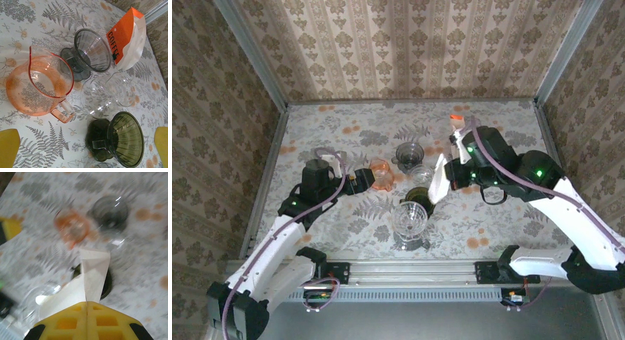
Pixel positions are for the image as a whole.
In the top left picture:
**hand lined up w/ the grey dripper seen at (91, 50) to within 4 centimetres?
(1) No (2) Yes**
2

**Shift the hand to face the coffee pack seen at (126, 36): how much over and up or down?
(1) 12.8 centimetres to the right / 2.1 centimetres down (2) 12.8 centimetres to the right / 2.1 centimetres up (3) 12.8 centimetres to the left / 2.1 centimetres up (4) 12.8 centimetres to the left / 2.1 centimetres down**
2

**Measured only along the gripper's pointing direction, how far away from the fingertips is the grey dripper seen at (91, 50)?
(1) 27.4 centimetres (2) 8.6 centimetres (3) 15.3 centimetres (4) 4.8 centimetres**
1

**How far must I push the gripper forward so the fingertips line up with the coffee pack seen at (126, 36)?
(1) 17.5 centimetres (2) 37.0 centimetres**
2

